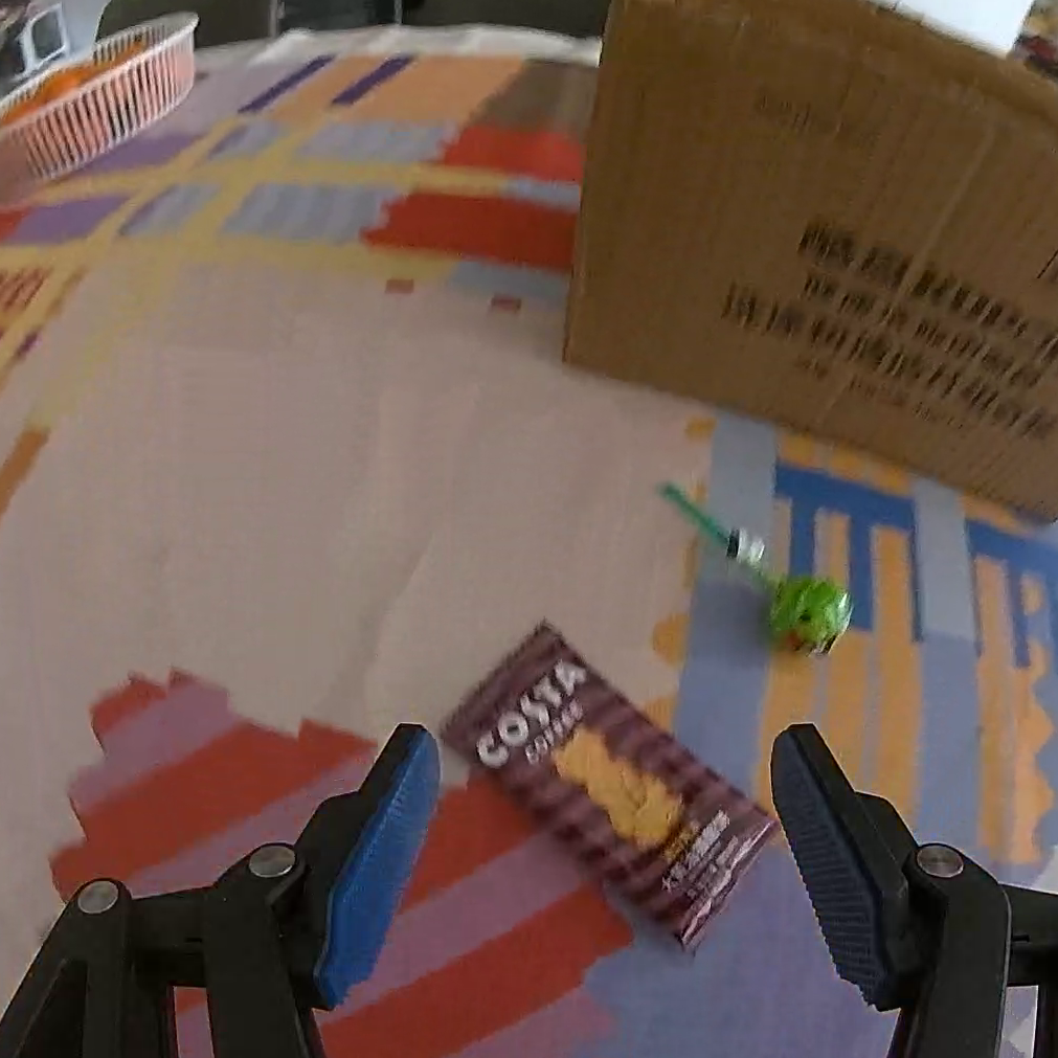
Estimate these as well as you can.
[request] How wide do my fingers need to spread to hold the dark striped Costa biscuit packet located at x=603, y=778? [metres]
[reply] Looks like 0.041 m.
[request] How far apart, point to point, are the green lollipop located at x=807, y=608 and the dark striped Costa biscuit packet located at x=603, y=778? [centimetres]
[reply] About 7.6 cm apart.
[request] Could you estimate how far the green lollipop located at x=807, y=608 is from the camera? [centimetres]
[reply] Estimated at 18.3 cm.
